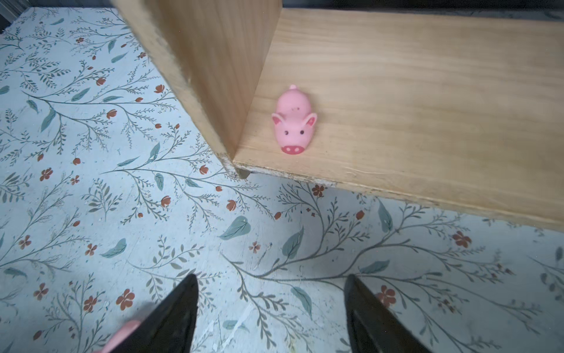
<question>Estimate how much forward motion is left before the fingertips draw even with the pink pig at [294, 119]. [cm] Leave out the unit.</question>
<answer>8.2</answer>
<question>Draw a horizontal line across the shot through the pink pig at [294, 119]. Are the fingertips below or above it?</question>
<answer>below</answer>
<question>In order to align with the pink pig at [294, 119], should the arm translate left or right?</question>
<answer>right</answer>
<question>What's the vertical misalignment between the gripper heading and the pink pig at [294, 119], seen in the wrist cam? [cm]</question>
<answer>up: 5.4</answer>
